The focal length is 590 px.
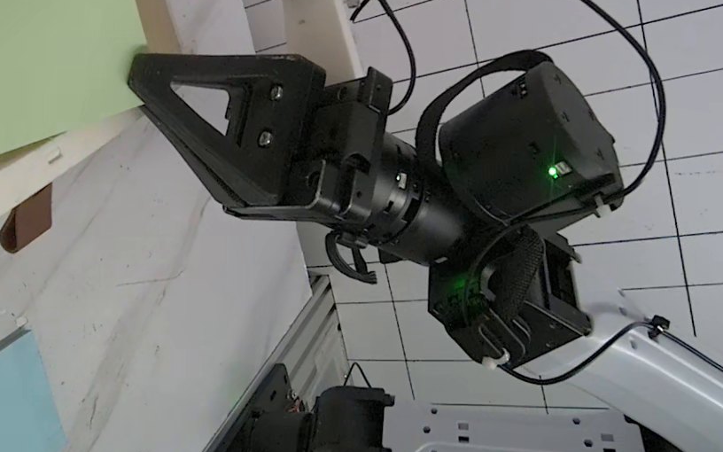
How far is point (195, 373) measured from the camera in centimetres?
55.3

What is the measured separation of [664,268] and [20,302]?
27.15 inches

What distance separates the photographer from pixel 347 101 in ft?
0.852

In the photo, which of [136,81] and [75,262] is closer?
[136,81]

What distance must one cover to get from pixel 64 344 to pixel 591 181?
0.338 meters

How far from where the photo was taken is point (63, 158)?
0.714 feet

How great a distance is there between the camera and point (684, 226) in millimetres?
758

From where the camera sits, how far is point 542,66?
0.927 feet

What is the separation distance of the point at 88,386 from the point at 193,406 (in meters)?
0.145

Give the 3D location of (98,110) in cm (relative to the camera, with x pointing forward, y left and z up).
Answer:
(22.4, 10.7, 4.4)

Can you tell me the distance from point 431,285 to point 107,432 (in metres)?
0.274

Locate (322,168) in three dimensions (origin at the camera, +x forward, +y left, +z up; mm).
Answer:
(244, 17, 22)

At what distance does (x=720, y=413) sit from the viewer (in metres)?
0.413

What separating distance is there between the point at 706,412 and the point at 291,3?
324mm

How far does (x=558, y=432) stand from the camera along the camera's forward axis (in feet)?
1.741

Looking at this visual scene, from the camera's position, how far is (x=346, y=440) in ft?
1.818

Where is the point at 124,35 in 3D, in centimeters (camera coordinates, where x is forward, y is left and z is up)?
(23.2, 10.0, 7.6)

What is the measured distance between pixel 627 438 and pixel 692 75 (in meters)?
0.381

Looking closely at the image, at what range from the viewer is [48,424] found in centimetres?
37.3
